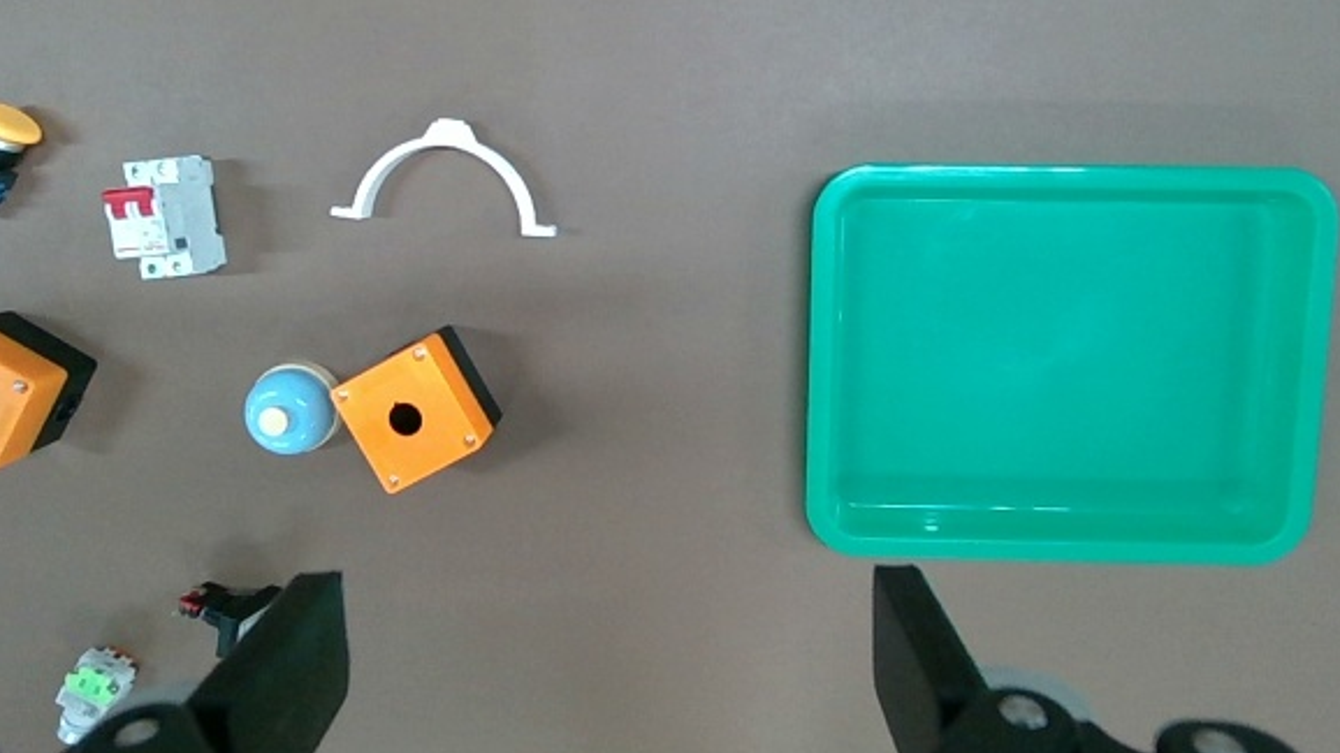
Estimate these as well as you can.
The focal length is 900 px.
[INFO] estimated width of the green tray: 32.9 cm.
